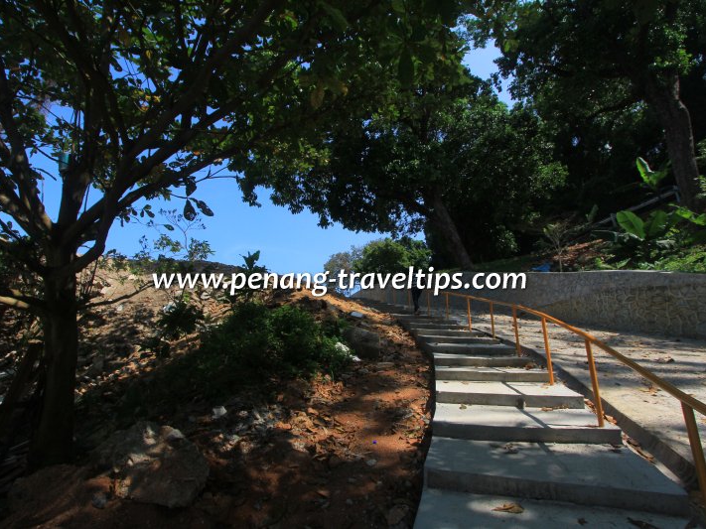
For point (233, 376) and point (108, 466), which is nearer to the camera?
point (108, 466)

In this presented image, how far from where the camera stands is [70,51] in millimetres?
3287

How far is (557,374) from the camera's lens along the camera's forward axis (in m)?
5.74

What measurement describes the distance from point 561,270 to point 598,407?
10481 mm

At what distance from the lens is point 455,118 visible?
687 inches

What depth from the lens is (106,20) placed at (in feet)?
13.6

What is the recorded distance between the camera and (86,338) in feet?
25.3

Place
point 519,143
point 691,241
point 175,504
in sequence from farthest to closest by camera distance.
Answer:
point 519,143, point 691,241, point 175,504

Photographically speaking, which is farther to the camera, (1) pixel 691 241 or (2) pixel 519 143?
(2) pixel 519 143

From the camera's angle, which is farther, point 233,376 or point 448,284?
point 448,284

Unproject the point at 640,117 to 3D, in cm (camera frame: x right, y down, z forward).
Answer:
(1650, -842, 2424)

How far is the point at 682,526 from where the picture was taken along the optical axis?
8.82 feet

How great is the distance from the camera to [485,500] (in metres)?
3.06

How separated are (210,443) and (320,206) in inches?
585

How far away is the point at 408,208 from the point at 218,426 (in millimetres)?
16787

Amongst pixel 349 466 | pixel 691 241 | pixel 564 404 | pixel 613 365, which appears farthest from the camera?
pixel 691 241

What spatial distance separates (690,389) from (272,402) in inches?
188

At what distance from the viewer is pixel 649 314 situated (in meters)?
8.71

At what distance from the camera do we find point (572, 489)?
2.99m

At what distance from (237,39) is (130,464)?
345cm

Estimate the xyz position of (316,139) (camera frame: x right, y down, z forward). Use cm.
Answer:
(-50, -170, 567)

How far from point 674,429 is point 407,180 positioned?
42.9 feet

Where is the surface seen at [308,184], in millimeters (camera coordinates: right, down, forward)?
(-1919, -3449, 17909)
